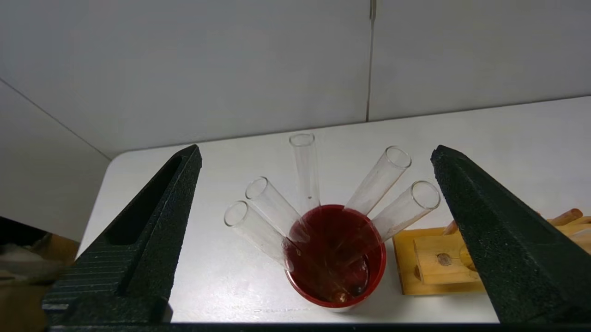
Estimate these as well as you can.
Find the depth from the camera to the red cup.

Roughly 26.8 centimetres.

